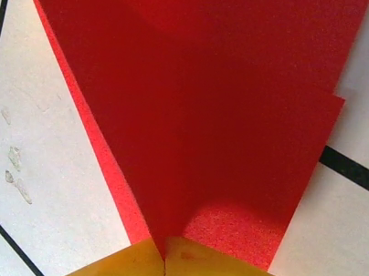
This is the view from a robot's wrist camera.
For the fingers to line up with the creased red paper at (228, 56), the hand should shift 0.6 inches right.
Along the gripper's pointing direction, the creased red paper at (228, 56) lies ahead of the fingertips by 0.6 inches.
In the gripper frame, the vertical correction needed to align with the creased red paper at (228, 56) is 1.9 inches up.
